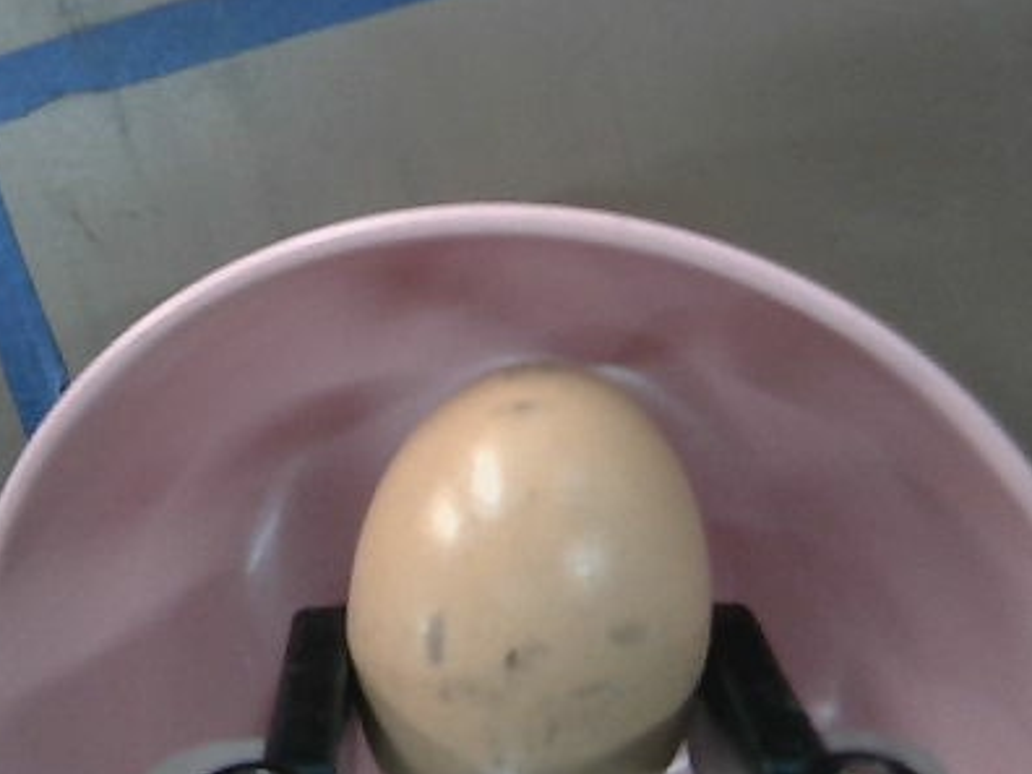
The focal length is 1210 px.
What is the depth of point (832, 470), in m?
0.16
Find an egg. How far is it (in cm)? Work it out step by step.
Location: (530, 595)
Edge pixels: (349, 578), (706, 642)
Size in pixels = √((706 − 349)² + (642 − 578)²) = 363 px
True size ≈ 4.1 cm
Depth = focal length × true size ÷ size in pixels = 1210 × 4.1 ÷ 363 = 13.7 cm
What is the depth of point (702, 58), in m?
0.17
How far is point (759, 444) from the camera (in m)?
0.17
